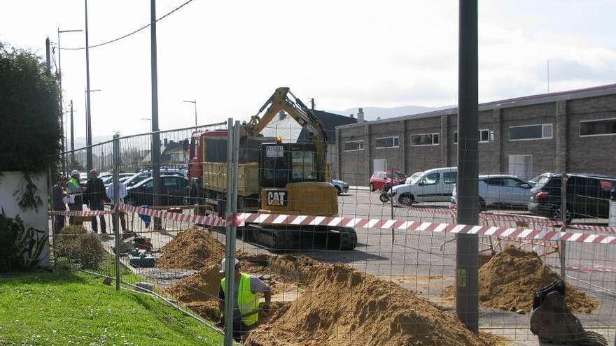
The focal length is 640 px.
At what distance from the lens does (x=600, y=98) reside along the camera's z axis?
31.9 meters

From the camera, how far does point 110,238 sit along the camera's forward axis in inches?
552

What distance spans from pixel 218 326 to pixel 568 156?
29.8 meters

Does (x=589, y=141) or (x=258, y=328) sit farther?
(x=589, y=141)

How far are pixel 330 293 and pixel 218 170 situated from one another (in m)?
9.33

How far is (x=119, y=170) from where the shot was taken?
9.06 metres

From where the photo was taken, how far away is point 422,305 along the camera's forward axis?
6.72 metres

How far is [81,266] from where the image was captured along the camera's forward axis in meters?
11.1

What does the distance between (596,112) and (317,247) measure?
22.9 metres

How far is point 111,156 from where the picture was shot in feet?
33.2

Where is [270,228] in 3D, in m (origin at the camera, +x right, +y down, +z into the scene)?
(-0.78, 1.15, 13.27)

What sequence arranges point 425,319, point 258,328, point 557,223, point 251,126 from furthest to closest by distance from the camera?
point 251,126, point 557,223, point 258,328, point 425,319

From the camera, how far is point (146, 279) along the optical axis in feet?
34.4

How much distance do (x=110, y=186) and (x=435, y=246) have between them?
7576mm

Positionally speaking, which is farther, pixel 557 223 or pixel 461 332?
pixel 557 223

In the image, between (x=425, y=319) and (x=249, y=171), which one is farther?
(x=249, y=171)

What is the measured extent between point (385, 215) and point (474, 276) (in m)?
13.4

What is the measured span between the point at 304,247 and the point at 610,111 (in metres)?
22.8

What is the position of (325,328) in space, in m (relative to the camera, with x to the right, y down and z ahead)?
(0.19, 1.75, 7.14)

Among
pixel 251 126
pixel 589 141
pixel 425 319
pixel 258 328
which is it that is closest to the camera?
pixel 425 319

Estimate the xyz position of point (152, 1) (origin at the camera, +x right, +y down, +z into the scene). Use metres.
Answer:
(-4.69, -5.19, 19.23)

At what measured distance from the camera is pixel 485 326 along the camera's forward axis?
7875 millimetres

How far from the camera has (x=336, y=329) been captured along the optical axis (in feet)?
22.7
